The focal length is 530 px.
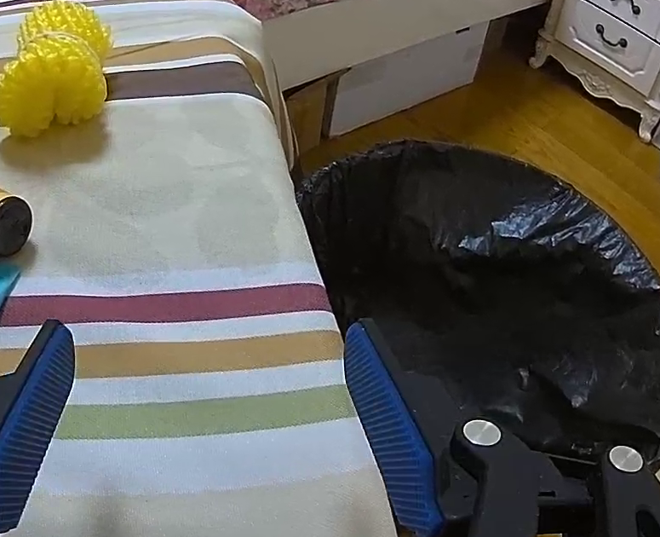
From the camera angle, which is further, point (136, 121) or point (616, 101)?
point (616, 101)

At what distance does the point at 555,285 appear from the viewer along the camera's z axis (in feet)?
1.21

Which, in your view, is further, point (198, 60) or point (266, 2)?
point (266, 2)

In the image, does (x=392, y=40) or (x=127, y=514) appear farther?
(x=392, y=40)

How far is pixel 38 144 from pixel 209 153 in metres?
0.08

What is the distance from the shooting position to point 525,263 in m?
0.37

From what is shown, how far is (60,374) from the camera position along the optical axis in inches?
3.91

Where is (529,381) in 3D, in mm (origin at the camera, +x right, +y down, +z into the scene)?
(156, 89, 380)

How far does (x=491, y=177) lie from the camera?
1.242 ft

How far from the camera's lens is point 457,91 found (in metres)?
1.53

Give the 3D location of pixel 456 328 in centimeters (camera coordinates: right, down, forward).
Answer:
(9.9, 4.8, 40.1)

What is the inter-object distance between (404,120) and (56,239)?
4.241ft

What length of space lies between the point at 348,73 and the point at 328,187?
89.0 cm

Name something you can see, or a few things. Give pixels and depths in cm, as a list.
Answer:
- wrinkled black bag [508, 262]: 37.7 cm

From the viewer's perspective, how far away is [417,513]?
7.8 centimetres

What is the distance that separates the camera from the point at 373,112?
1314 mm

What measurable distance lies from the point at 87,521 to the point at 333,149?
1181 millimetres

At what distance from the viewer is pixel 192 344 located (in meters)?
0.17
